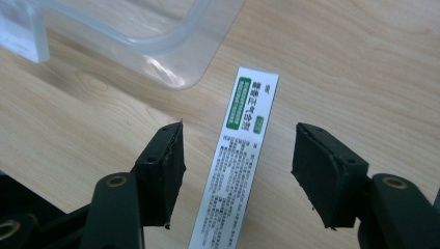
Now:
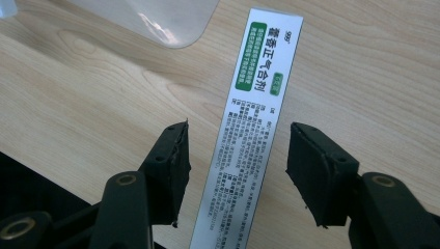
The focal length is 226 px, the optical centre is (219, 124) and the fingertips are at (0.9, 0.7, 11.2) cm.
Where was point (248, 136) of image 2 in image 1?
[236, 165]
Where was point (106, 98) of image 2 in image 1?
[113, 130]
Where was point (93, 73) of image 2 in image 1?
[104, 108]
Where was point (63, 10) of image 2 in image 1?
[83, 55]
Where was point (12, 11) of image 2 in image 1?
[46, 57]
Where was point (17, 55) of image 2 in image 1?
[38, 91]
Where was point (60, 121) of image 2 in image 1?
[70, 150]
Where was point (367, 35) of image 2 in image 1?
[338, 84]
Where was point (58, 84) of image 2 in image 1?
[71, 117]
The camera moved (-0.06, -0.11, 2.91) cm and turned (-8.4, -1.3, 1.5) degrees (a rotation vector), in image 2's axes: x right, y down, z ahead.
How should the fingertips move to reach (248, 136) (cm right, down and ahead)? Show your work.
Same point in image 1: (236, 165)
Lens distortion: small
Without the rotation = (236, 165) rotated by (8.4, 1.3, -1.5) degrees = (241, 131)
Parallax in x = 241 − 248 = -7 px, too small to triangulate
Depth ≈ 11.1 cm
Right of the camera = (x − centre x) × depth ÷ focal length = (248 − 219) × 11.1 ÷ 226 = 1.4 cm
Down from the camera = (y − centre y) × depth ÷ focal length = (136 − 124) × 11.1 ÷ 226 = 0.6 cm
Offset = (right, down, depth) − fingertips = (1.4, 0.6, 11.1) − (0.9, 0.7, 11.2) = (0.5, -0.1, -0.1) cm
Between the fingers? yes
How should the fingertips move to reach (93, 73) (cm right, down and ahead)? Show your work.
Same point in image 1: (104, 108)
Lens distortion: small
Without the rotation = (104, 108) rotated by (8.4, 1.3, -1.5) degrees = (107, 77)
Parallax in x = 107 − 93 = 14 px
Pixels from centre = 107 − 219 = -112 px
Depth = (focal length × move right − pixels from centre × move ahead) ÷ parallax = (226 × (-0.06) − (-112) × 2.91) ÷ 14 = (-13.56 − (-325.92)) ÷ 14 = 312.36 ÷ 14 = 22.3 cm
Right of the camera = (x − centre x) × depth ÷ focal length = (93 − 219) × 22.3 ÷ 226 = -12.4 cm
Down from the camera = (y − centre y) × depth ÷ focal length = (73 − 124) × 22.3 ÷ 226 = -5.0 cm
Offset = (right, down, depth) − fingertips = (-12.4, -5.0, 22.3) − (0.9, 0.7, 11.2) = (-13.3, -5.7, 11.1) cm
Between the fingers? no
